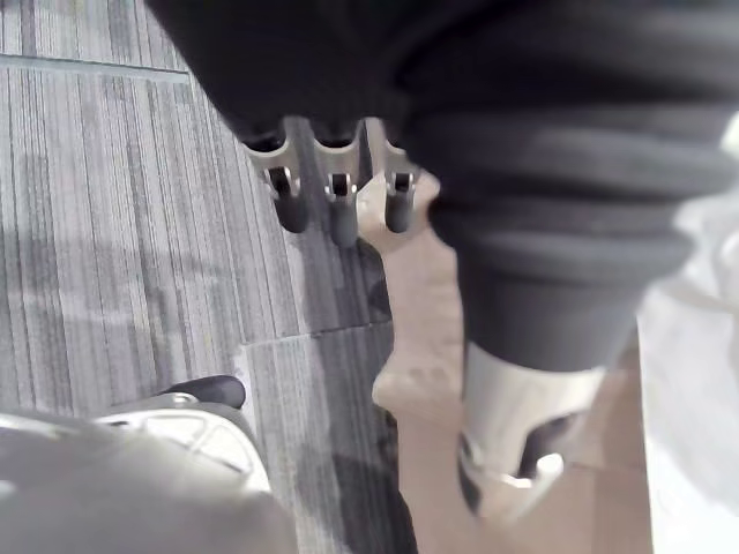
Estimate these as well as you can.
the point at (112, 57) depth beyond the point at (234, 119) (mm): 463
the point at (52, 284) behind the point at (448, 301) (depth) (mm): 112
Euclidean the point at (112, 57)–the point at (52, 284) (mm): 373
the point at (35, 329) vs the point at (708, 462) closest: point at (708, 462)
distance from camera to the point at (289, 37) (mm): 61
